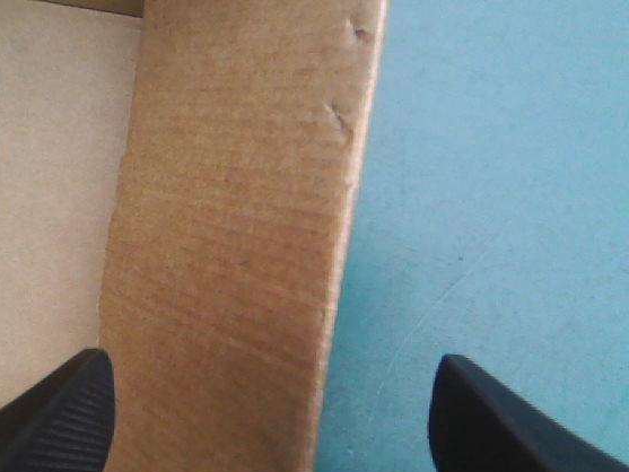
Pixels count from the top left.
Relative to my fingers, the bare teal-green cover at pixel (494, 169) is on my right.
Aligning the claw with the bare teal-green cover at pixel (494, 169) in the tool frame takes 9.3 cm right and 2.0 cm up.
